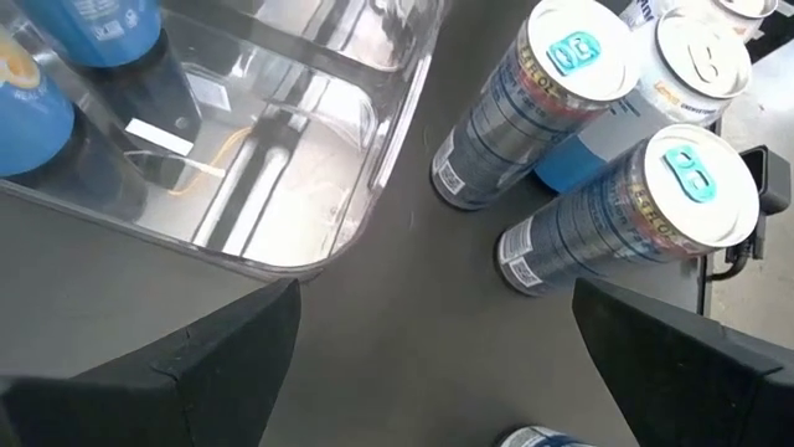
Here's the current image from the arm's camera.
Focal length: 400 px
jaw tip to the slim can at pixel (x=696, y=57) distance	18.6 cm
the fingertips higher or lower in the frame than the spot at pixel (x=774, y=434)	higher
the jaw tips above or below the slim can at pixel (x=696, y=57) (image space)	below
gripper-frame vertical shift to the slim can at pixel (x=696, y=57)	6.7 cm up
